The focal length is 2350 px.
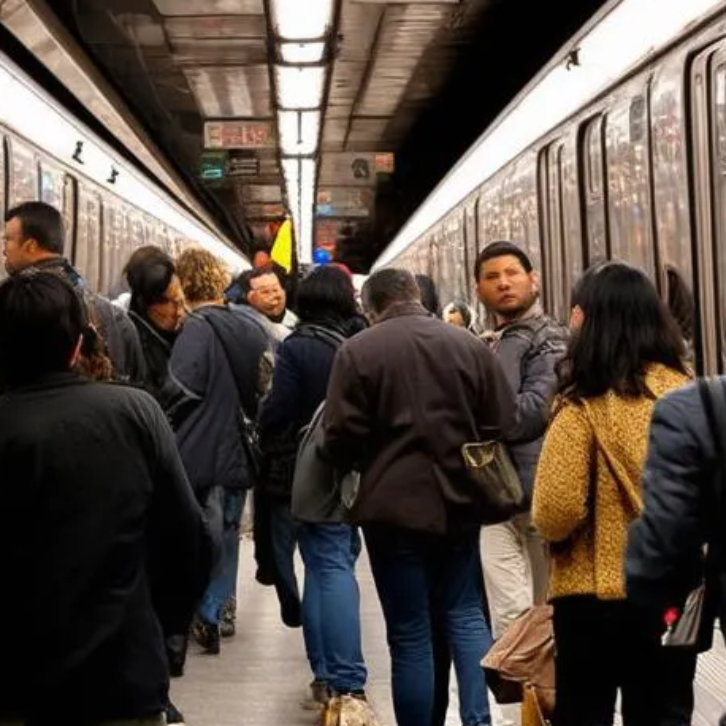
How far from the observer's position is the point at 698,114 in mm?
9229

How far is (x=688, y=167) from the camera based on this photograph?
30.9 feet

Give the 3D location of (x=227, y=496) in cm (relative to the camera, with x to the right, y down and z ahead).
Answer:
(-58, 57, 1006)

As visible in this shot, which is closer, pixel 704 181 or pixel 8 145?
pixel 704 181

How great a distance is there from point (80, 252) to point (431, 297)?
6963 mm

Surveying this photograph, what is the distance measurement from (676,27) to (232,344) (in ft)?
7.17

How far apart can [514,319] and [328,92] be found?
1976 centimetres

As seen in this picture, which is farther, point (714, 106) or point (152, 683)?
point (714, 106)

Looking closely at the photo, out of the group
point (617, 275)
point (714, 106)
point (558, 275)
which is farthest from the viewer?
point (558, 275)

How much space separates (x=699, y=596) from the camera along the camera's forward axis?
4.59m

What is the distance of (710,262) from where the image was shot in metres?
9.10

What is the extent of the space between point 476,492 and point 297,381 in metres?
2.06

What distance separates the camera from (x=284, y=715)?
9.42 meters

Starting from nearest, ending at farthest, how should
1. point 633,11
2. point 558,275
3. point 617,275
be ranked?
point 617,275 → point 633,11 → point 558,275

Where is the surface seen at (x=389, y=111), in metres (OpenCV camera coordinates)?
(0.34, -3.32, 31.44)

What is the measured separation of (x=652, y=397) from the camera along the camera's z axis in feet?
19.4

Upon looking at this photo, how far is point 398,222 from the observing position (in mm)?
47620

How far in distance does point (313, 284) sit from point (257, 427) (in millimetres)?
892

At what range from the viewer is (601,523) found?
19.3 feet

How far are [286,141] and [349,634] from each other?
2380 cm

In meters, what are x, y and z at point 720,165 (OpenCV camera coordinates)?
(1.32, -0.73, 8.82)

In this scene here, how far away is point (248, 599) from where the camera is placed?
1371 centimetres
